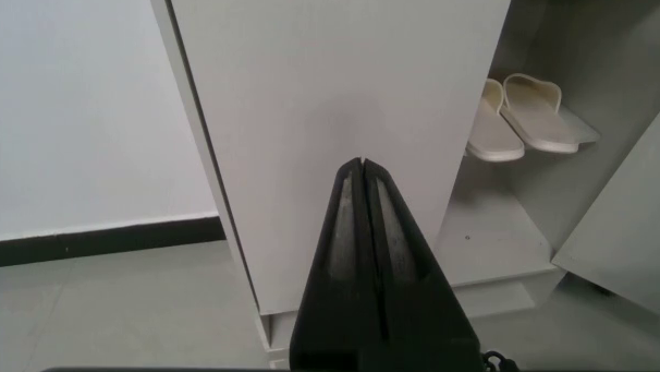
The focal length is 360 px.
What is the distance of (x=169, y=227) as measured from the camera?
79.2cm

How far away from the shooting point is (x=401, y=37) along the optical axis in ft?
0.921

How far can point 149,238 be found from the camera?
2.636 ft

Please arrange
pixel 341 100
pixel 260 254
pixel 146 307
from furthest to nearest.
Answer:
pixel 146 307
pixel 260 254
pixel 341 100

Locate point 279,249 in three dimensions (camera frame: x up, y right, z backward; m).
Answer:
(-0.076, -0.061, -0.431)

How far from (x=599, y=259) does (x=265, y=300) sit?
51.6 centimetres

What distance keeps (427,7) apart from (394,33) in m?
0.030

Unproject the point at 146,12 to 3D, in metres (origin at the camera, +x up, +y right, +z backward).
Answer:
(0.247, -0.261, -0.505)

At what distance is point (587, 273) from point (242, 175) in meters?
0.573

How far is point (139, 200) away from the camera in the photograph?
73.9 centimetres

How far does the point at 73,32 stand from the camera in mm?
512

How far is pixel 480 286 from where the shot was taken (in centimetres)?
72.4

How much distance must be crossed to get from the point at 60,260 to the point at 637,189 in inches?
42.84

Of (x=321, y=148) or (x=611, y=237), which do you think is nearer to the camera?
(x=321, y=148)

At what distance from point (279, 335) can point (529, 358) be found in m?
0.470

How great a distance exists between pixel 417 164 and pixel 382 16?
0.528ft

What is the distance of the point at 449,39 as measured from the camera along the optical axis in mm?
289

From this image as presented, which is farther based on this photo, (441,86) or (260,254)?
(260,254)

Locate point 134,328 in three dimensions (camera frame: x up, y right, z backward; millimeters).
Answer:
(-281, -385, -697)

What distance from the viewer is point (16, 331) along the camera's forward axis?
69.5cm

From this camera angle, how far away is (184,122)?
0.637 metres

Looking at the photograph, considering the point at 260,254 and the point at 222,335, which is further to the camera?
the point at 222,335

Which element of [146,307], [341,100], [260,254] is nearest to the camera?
[341,100]
